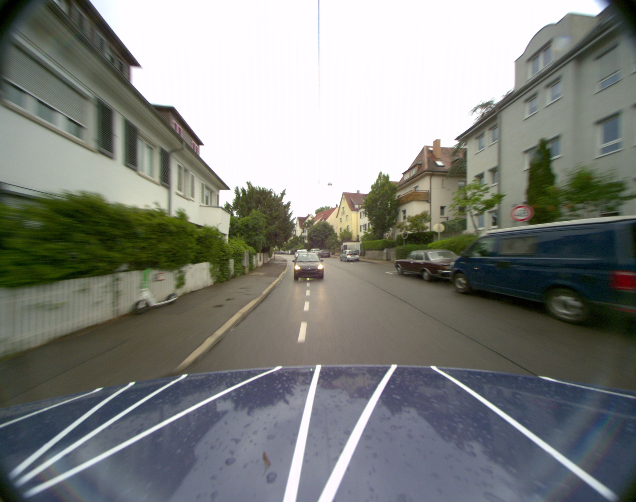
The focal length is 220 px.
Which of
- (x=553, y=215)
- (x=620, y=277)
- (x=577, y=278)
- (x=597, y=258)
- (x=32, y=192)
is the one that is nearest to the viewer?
(x=620, y=277)

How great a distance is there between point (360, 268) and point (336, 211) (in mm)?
62762

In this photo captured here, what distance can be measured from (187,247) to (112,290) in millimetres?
2654

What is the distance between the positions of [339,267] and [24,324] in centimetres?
1758

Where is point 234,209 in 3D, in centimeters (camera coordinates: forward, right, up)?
(2565, -974, 500)

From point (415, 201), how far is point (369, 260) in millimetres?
8354

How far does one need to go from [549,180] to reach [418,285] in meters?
7.19

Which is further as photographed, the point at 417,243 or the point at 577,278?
the point at 417,243

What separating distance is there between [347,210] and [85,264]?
5755cm

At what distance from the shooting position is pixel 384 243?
25.0 m

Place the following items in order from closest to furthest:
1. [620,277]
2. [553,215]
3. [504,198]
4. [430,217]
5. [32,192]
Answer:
[620,277]
[32,192]
[553,215]
[504,198]
[430,217]

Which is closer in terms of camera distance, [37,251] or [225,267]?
[37,251]

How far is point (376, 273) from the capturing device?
14.6 meters

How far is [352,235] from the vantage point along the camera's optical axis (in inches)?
1903

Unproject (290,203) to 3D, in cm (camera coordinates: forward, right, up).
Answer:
(2379, -305, 530)

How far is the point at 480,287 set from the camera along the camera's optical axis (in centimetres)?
646

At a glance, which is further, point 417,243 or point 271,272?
point 417,243

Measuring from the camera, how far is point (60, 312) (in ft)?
12.6

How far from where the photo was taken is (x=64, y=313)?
3918mm

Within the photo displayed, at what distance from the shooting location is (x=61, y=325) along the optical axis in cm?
390

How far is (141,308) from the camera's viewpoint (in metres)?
5.30

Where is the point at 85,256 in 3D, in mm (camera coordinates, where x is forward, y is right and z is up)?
(4143, -4346, -45)

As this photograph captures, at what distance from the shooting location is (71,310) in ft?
13.3
